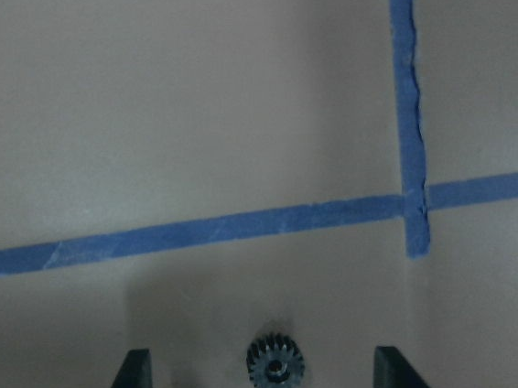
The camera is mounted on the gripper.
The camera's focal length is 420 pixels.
### My fingers vs the black bearing gear located at [275, 360]: how far apart, left to right? Tell me briefly.
For the black bearing gear located at [275, 360]: 0.6 centimetres right.

